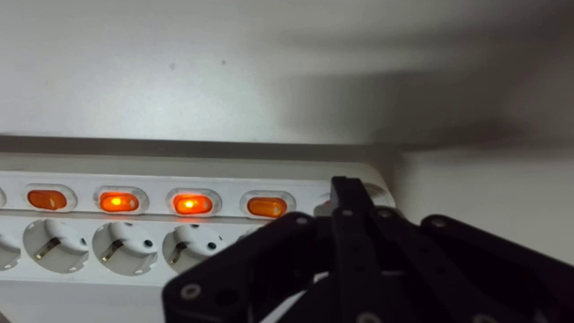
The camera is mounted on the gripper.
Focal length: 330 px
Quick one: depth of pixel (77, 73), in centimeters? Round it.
Depth: 19 centimeters.
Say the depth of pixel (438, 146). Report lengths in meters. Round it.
Roughly 0.20 meters.
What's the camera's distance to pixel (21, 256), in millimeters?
Approximately 202 millimeters.
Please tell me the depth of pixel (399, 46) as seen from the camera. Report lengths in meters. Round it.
Pixel (399, 46) sits about 0.18 meters away.
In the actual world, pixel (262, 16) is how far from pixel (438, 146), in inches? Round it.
Estimated: 5 inches.
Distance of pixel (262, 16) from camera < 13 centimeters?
No.
